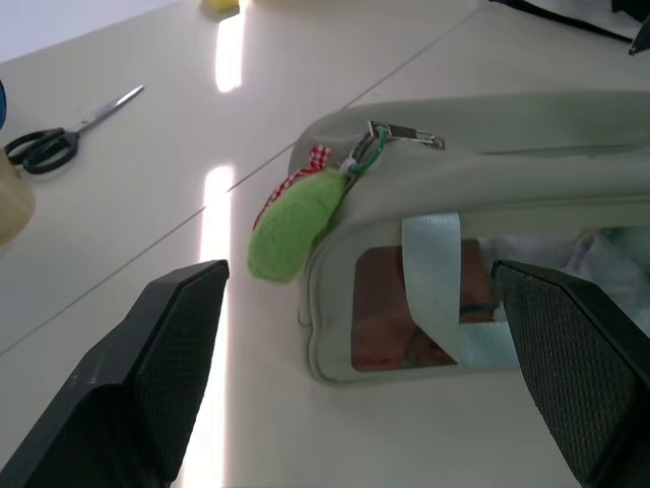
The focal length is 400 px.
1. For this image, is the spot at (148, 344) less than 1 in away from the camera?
no
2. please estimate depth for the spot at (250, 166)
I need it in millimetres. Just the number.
391
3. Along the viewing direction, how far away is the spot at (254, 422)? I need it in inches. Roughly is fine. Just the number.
10
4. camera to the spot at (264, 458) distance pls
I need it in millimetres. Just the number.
231
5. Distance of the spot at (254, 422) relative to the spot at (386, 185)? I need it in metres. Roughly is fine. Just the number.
0.17
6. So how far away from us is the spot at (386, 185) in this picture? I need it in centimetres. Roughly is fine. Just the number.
17
